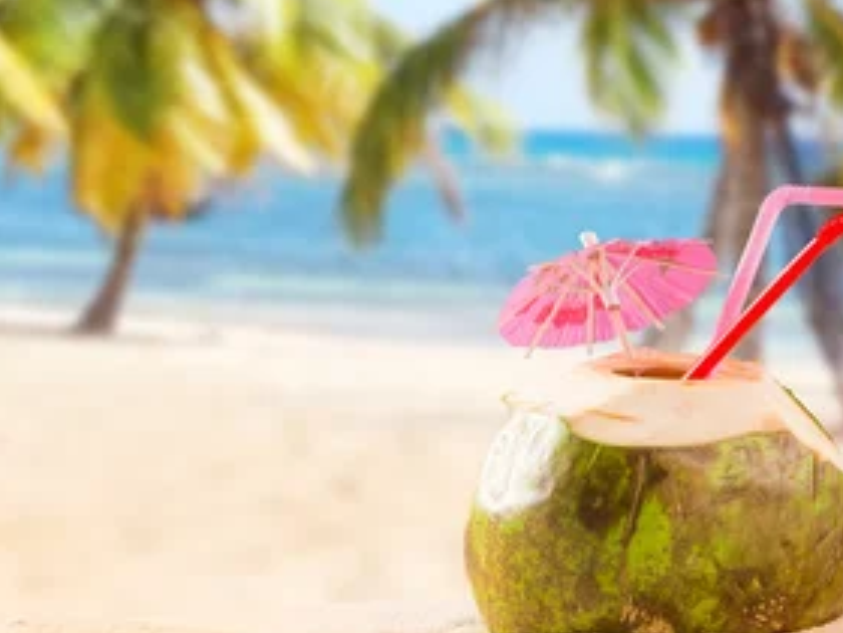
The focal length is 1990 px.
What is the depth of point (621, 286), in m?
1.29
